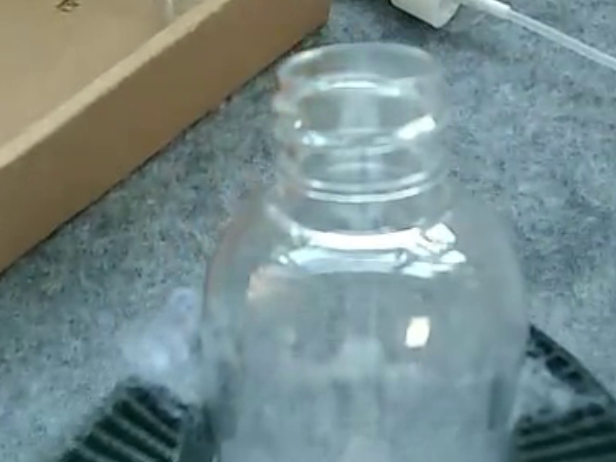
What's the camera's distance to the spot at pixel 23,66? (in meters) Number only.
0.239

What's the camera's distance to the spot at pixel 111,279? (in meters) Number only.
0.208

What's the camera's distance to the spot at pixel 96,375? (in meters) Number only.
0.196

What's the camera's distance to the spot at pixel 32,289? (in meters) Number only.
0.207

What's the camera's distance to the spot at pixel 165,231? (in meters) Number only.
0.213

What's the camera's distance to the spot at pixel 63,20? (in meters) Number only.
0.247

